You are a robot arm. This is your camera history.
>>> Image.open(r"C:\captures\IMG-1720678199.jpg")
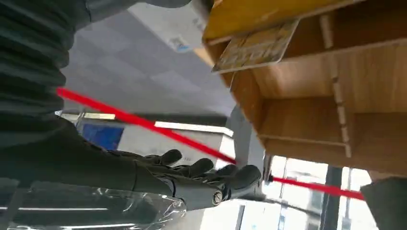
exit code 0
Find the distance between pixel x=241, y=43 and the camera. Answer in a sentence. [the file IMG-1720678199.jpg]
In camera coordinates, pixel x=241, y=43 has a depth of 155 millimeters.
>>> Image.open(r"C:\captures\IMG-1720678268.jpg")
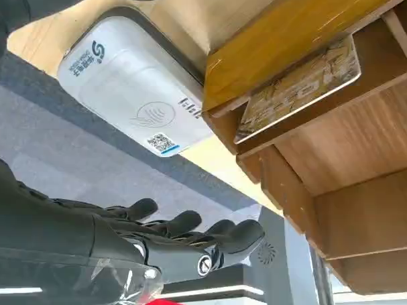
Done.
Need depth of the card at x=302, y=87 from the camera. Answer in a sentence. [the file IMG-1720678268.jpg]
Seen from the camera, the card at x=302, y=87 lies at a depth of 118 millimeters.
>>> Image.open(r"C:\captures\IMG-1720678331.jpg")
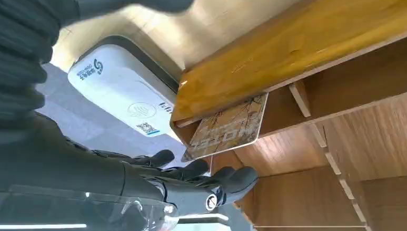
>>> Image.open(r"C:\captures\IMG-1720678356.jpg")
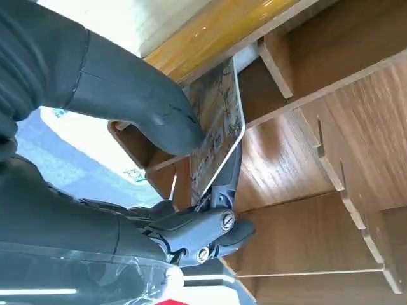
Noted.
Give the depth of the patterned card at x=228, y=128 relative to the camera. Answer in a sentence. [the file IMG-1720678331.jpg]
The camera sees the patterned card at x=228, y=128 at a depth of 134 millimeters.
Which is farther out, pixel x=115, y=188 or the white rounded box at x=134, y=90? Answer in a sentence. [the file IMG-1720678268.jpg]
Of the pair pixel x=115, y=188 and the white rounded box at x=134, y=90, the one farther out is pixel x=115, y=188.
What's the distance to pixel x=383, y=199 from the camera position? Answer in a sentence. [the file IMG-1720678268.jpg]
Seen from the camera, pixel x=383, y=199 lies at a depth of 202 millimeters.
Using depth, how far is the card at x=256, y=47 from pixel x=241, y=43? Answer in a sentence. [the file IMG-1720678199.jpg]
A string stretched from the card at x=256, y=47 to pixel x=241, y=43 would measure 19 millimeters.
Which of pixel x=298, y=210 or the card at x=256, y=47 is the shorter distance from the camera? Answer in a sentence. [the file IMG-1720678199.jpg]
Depth-wise, of pixel x=298, y=210 and the card at x=256, y=47, the nearer is the card at x=256, y=47.
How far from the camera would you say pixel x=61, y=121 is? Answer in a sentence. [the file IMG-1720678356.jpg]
Relative to the camera, pixel x=61, y=121 sits at a depth of 225 millimeters.
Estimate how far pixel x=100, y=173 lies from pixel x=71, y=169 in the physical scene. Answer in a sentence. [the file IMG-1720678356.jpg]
The direct distance between pixel x=71, y=169 and pixel x=100, y=173 works out to 211 millimeters.
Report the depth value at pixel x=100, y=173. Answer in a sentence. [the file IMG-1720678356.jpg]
Pixel x=100, y=173 sits 2007 millimeters from the camera.
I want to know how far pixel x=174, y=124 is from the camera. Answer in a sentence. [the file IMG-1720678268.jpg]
The distance from the camera to pixel x=174, y=124 is 236 millimeters.
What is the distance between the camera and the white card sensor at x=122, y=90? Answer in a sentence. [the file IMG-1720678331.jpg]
The camera is separated from the white card sensor at x=122, y=90 by 217 millimeters.
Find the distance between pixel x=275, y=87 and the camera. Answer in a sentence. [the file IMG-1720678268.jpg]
Pixel x=275, y=87 lies at roughly 140 millimeters from the camera.
